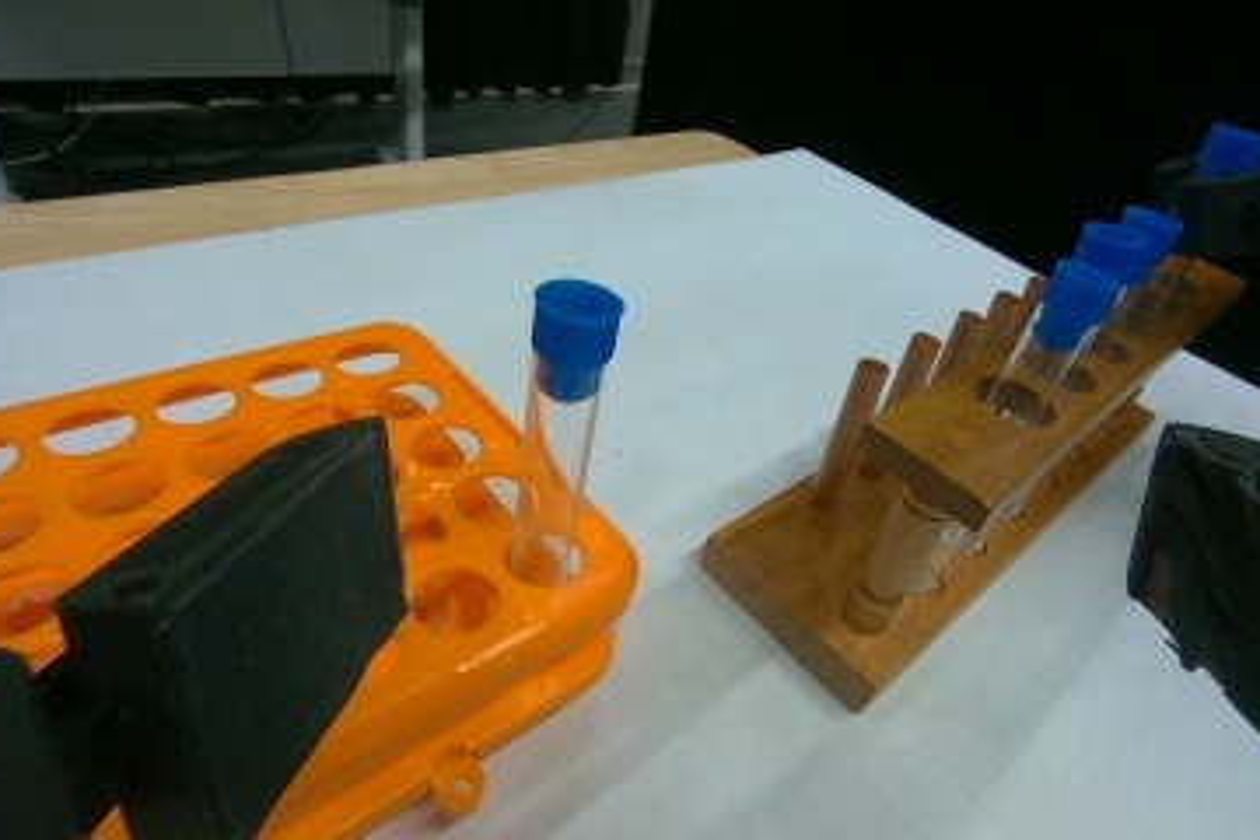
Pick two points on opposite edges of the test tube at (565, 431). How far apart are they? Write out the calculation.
True size ≈ 1.4 cm
Edge pixels: (525, 427), (594, 435)
Size in pixels = √((594 − 525)² + (435 − 427)²) = 69 px
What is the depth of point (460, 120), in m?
2.166
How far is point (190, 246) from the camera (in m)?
0.329
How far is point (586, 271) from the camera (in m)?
0.384
